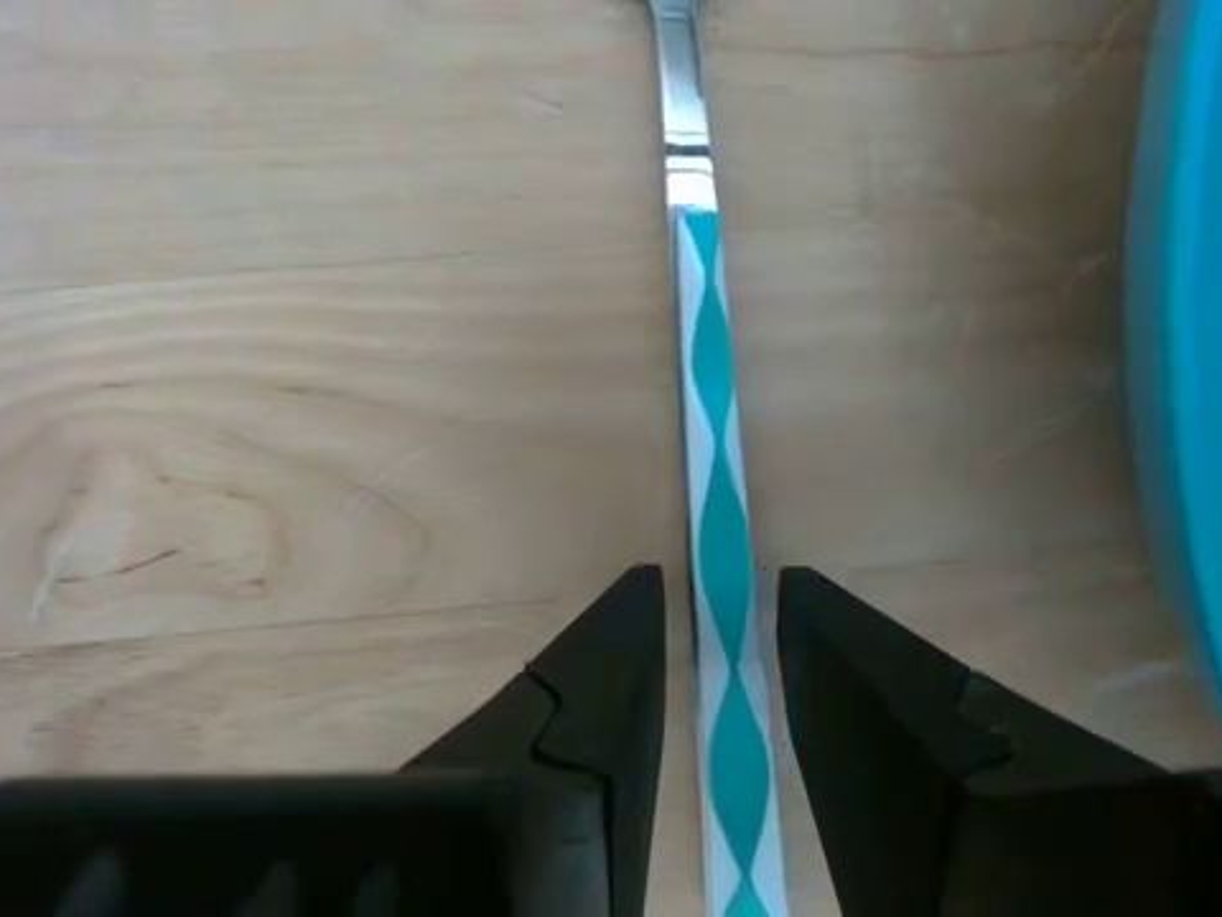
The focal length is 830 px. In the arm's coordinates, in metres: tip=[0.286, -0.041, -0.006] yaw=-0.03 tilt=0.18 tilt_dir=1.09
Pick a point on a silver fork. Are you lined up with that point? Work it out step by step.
Silver fork: at (737, 737)
Spot straight below the gripper: (726, 609)
Offset right in the image ~ 0.002 m
Offset up in the image ~ -0.017 m
Image right, in the arm's axes = (cos(yaw), sin(yaw)) = (cos(-0.03), sin(-0.03)) = (1.000, -0.030)
Image up, in the arm's axes = (-sin(yaw), cos(yaw)) = (0.030, 1.000)
Move = offset right * image right + offset up * image up = 0.002 * (1.000, -0.030) + (-0.017) * (0.030, 1.000) = (0.001, -0.017) m
Goal = tip + move = (0.286, -0.041) + (0.001, -0.017) = (0.287, -0.058) m
Length of the move = sqrt(0.001**2 + (-0.017)**2) = 0.017 m
Lined up (within 0.02 m)? 0.017 < 0.02, so yes
